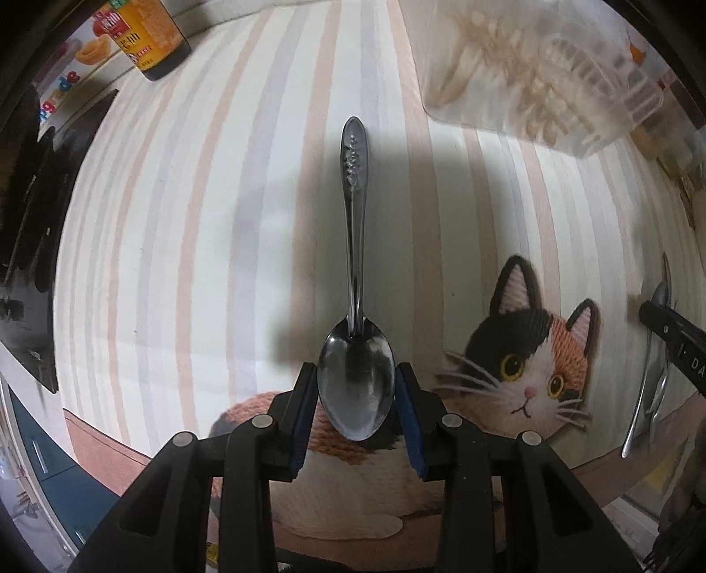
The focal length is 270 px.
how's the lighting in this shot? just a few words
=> a bit dim, with soft shadows
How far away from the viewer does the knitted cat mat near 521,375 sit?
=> The knitted cat mat near 521,375 has a depth from the camera of 13.0 centimetres.
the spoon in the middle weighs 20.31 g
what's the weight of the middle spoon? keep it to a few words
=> 20.31 g
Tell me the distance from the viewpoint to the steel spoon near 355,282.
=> Measured from the camera, the steel spoon near 355,282 is 12.0 centimetres away.
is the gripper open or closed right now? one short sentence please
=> the gripper is open.
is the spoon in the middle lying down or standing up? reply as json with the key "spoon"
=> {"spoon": "lying down"}
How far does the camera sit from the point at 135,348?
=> The distance from the camera to the point at 135,348 comes out to 14.4 centimetres.
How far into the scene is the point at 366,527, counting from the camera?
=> The camera is separated from the point at 366,527 by 12.7 centimetres.
